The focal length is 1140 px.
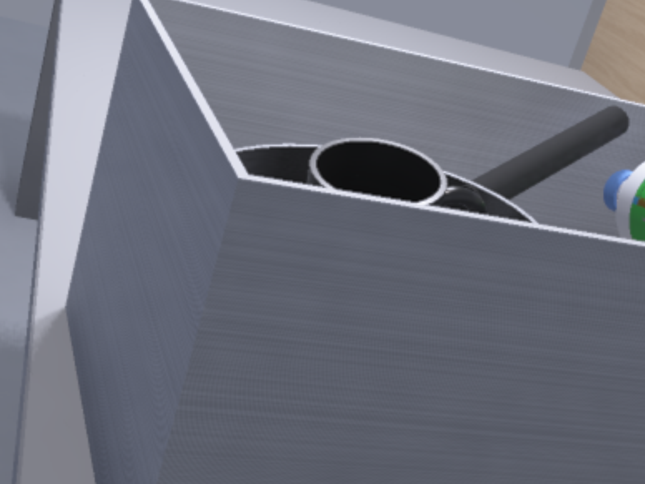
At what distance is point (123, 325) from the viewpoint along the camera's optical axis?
0.59m

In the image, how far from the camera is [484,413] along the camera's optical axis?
52.0 cm

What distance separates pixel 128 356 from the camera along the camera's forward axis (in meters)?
0.57

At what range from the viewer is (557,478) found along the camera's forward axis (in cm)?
55.1

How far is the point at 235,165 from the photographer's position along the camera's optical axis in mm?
447

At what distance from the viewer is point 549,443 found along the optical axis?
540 mm

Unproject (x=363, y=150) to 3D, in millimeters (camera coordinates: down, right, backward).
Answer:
(-52, 23, -652)

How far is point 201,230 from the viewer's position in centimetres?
47.4

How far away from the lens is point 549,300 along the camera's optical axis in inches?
19.77

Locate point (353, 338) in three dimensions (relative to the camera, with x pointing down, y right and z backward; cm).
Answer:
(4.1, 1.3, -48.2)

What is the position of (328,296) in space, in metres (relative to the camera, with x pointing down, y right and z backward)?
(0.023, 0.002, -0.470)

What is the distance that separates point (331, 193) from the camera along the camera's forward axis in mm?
449
